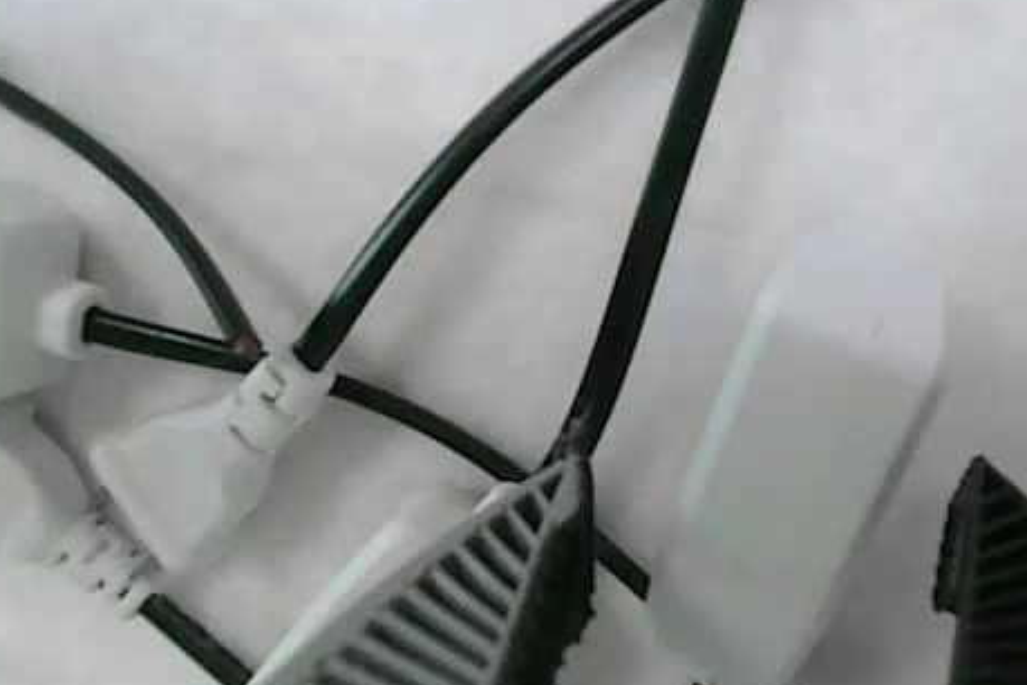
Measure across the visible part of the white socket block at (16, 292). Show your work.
Real span ≈ 2.8 cm
Endpoints: (16, 184), (16, 392)
Apparent span = 392 − 184 = 208 px
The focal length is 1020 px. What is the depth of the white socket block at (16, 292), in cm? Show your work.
Distance = focal length × real span / apparent span = 1020 × 2.8 / 208 = 13.7 cm
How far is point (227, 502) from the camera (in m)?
0.140
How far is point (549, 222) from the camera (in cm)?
12.7
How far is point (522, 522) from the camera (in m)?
0.118
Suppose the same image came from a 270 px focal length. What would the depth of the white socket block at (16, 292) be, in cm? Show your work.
Distance = focal length × real span / apparent span = 270 × 2.8 / 208 = 3.6 cm
